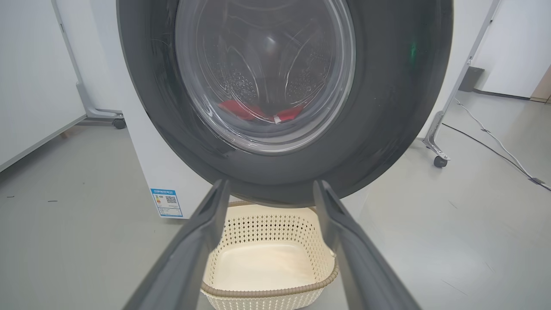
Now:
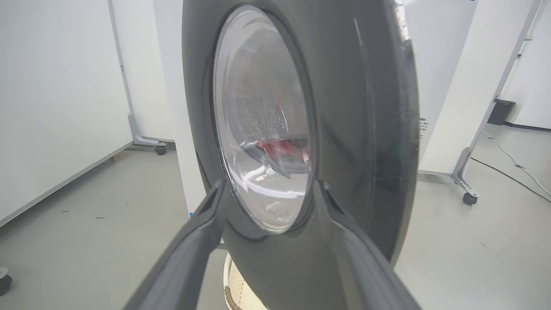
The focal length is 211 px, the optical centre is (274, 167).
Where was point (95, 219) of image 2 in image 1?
[47, 202]
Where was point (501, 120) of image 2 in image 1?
[470, 87]
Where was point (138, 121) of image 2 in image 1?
[89, 91]
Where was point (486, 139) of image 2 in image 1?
[456, 105]
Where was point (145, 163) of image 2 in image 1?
[103, 139]
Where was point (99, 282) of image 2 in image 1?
[55, 270]
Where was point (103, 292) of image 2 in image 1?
[59, 280]
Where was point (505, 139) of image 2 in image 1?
[473, 105]
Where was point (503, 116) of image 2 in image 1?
[472, 83]
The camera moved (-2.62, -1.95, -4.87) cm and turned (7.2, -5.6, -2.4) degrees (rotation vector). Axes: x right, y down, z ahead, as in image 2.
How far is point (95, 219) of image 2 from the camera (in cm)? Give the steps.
Same point in image 1: (47, 202)
Lens distortion: too large to triangulate
Depth by eye: about 77.4 cm
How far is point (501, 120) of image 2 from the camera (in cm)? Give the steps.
Same point in image 1: (470, 87)
Lens distortion: too large to triangulate
Depth by eye: about 258.7 cm
